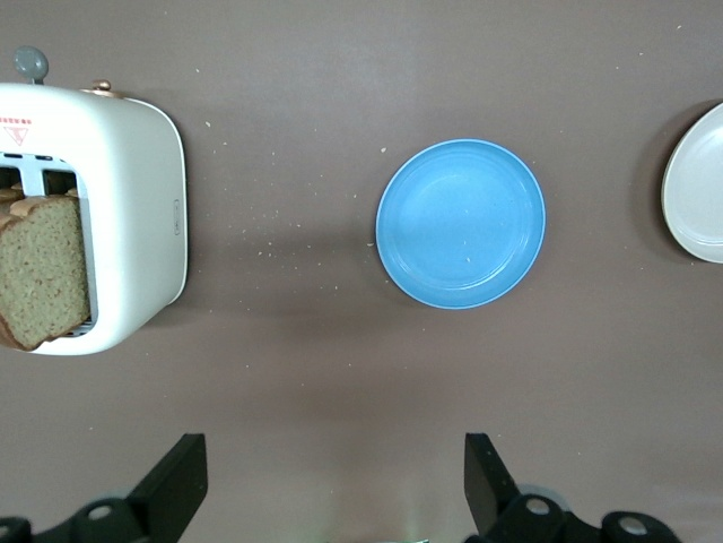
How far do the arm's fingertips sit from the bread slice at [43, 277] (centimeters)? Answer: 29.1 cm
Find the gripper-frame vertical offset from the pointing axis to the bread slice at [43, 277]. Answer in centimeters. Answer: 4.7 cm up
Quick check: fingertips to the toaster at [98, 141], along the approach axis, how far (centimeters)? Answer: 18.4 cm
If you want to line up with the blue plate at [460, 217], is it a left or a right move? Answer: right
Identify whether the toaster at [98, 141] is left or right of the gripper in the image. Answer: left
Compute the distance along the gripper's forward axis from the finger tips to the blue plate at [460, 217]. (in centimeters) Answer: 36.6 cm
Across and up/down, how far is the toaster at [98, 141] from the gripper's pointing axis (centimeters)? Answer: 19.5 cm left; 15.0 cm up
